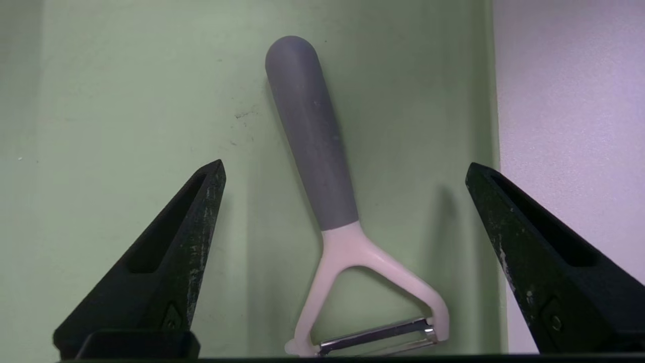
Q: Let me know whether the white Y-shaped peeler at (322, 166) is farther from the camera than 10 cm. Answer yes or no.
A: Yes
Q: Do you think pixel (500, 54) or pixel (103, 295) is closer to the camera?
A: Between pixel (500, 54) and pixel (103, 295), the one more in the foreground is pixel (103, 295).
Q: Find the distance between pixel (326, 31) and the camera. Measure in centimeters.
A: Relative to the camera, pixel (326, 31) sits at a depth of 15.4 cm.
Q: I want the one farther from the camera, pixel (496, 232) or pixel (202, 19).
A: Of the two, pixel (496, 232) and pixel (202, 19), the farther is pixel (202, 19).
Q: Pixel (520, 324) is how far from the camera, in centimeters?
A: The distance between the lens and pixel (520, 324) is 13.8 cm.
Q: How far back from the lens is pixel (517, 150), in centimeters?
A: The depth at pixel (517, 150) is 14.2 cm.
